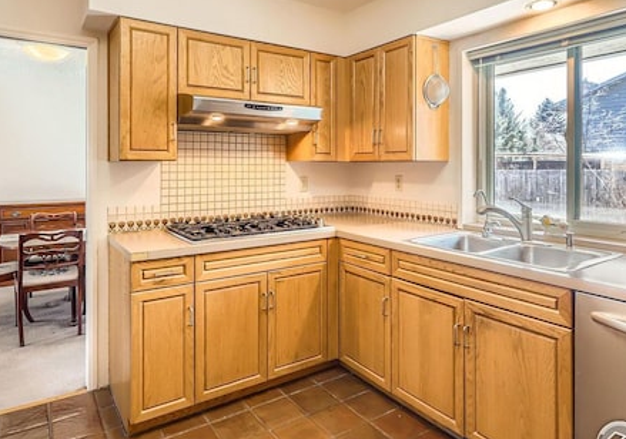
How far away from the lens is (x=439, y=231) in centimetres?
277

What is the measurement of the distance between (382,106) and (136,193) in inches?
67.3

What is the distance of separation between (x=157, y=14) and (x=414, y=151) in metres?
1.73

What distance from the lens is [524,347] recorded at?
1.77m

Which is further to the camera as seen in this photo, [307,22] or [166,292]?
[307,22]

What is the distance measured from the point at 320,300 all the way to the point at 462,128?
4.72 ft

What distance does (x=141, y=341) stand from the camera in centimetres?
216

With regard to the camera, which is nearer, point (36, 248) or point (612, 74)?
point (612, 74)

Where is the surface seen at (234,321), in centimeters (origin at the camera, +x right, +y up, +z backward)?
(-44, -56, -243)

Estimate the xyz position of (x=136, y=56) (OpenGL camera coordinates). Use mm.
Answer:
(-986, 915, -2335)

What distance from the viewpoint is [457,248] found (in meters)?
2.51

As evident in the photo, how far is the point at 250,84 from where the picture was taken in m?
2.72

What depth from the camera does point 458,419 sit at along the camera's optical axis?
6.74 ft

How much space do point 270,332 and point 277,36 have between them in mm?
1928

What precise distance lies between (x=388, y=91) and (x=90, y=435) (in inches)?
102

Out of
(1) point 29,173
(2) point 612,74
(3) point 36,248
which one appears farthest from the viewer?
(1) point 29,173

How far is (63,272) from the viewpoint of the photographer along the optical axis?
3599mm

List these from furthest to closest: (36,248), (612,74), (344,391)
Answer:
1. (36,248)
2. (344,391)
3. (612,74)

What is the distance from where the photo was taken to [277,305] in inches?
101

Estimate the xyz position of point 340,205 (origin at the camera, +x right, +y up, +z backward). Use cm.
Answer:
(23, 12, -363)

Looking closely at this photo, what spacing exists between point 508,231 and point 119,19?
2.53m

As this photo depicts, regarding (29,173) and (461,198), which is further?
(29,173)

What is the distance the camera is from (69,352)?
3.16 metres
